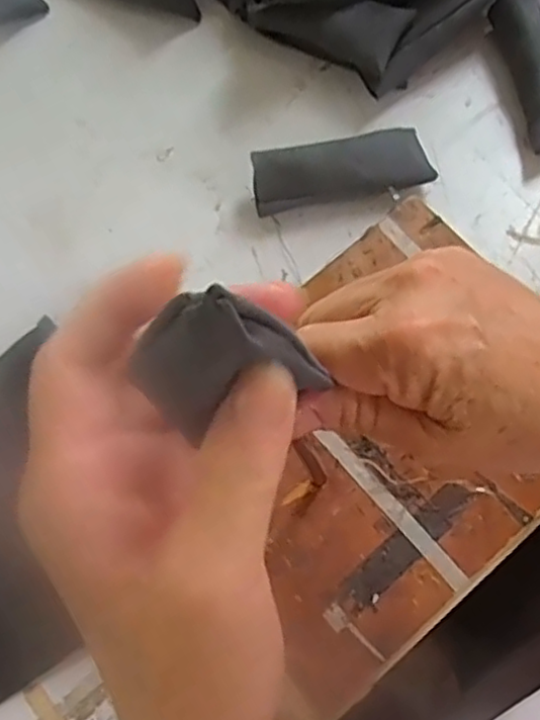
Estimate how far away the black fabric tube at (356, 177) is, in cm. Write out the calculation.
Edge pixels: (253, 187), (427, 157)
Real span ≈ 10.4 cm
Span in pixels = √((427 - 253)² + (187 - 157)²) = 177 px
Focal length ≈ 700 px
Depth = focal length · real span / span in pixels = 700 · 10.4 / 177 = 41.1 cm
